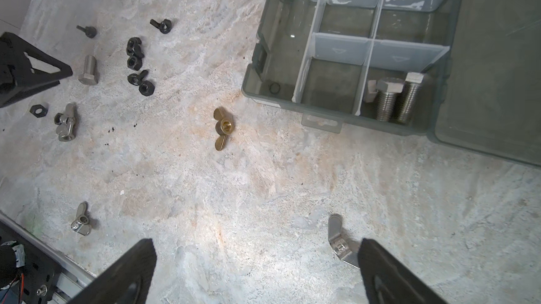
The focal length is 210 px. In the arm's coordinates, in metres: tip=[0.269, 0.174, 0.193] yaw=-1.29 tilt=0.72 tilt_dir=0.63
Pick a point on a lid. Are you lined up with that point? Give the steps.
Lid: pixel (501, 114)
Spot straight below the gripper: (294, 201)
Error right in the image: about 0.216 m
Error up in the image: about 0.089 m
Image right, in the arm's axes = (cos(yaw), sin(yaw)) = (cos(-1.29), sin(-1.29)) = (0.277, -0.961)
Image up, in the arm's axes = (-sin(yaw), cos(yaw)) = (0.961, 0.277)
Move = error right * image right + error up * image up = 0.216 * (0.277, -0.961) + 0.089 * (0.961, 0.277) = (0.145, -0.183) m
New position = tip + move = (0.269, 0.174) + (0.145, -0.183) = (0.414, -0.009) m
Length of the move = sqrt(0.145^2 + (-0.183)^2) = 0.233 m
Lined up (within 0.02 m)? 0.233 >= 0.02, so no
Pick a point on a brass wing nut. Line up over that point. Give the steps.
Brass wing nut: pixel (225, 127)
Spot straight below the gripper: (294, 201)
Error right in the image: about -0.091 m
Error up in the image: about 0.093 m
Image right, in the arm's axes = (cos(yaw), sin(yaw)) = (cos(-1.29), sin(-1.29)) = (0.277, -0.961)
Image up, in the arm's axes = (-sin(yaw), cos(yaw)) = (0.961, 0.277)
Move = error right * image right + error up * image up = -0.091 * (0.277, -0.961) + 0.093 * (0.961, 0.277) = (0.064, 0.113) m
New position = tip + move = (0.269, 0.174) + (0.064, 0.113) = (0.333, 0.287) m
Length of the move = sqrt(0.064^2 + 0.113^2) = 0.130 m
Lined up to begin with (within 0.02 m)? 0.130 >= 0.02, so no
